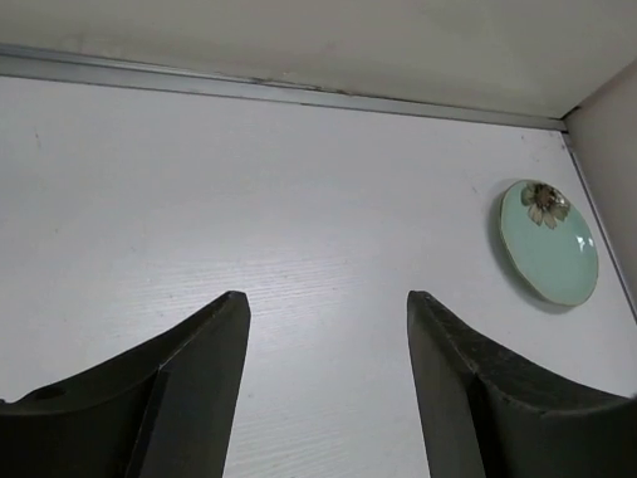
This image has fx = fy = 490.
<question>Work out how far the surface at (136,399) is from the camera's viewpoint. Round it. Tell me briefly.</question>
<answer>About 7 cm from the camera.</answer>
<question>checking depth order, the surface at (349,261) or the surface at (5,335) nearer the camera? Answer in a sentence.</question>
<answer>The surface at (5,335) sits closer.</answer>
<question>I'm trying to figure out if the surface at (508,225) or the surface at (278,413) is closer to the camera. Which? Tell me briefly.</question>
<answer>The surface at (278,413), it seems.</answer>
<question>Please tell me the depth of the surface at (123,1) as seen from the camera. Round it. Answer in a sentence.</question>
<answer>That's 47 cm.</answer>
<question>How far back from the lens is the surface at (349,296)? Round it. Tell me briefly.</question>
<answer>Maybe 54 cm.</answer>
